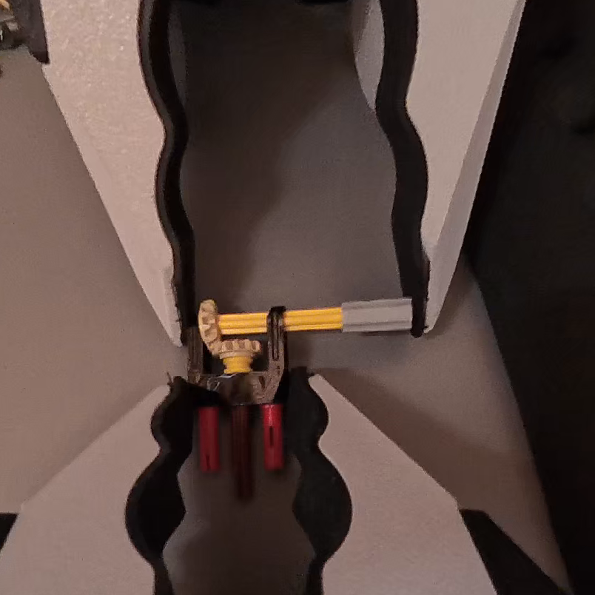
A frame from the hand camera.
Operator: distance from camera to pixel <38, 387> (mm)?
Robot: 150
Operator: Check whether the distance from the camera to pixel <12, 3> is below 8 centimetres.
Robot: nope
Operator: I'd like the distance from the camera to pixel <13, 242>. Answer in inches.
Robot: 7
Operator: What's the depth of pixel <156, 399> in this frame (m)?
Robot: 0.12
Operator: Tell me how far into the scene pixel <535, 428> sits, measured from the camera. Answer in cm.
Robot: 14
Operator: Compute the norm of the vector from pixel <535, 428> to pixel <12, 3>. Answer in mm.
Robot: 140
